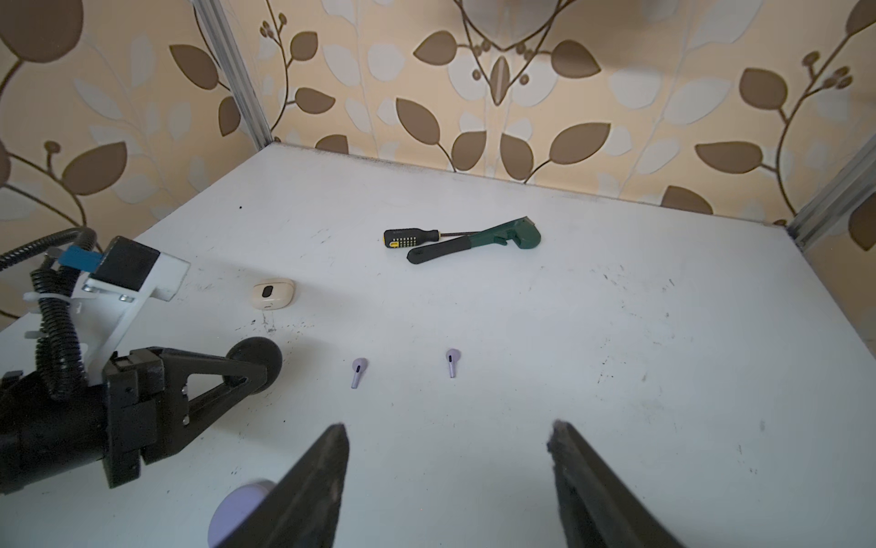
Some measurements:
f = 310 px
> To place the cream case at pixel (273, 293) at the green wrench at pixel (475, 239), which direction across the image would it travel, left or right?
Right.
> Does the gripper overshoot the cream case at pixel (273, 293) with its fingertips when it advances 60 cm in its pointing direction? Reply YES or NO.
YES.
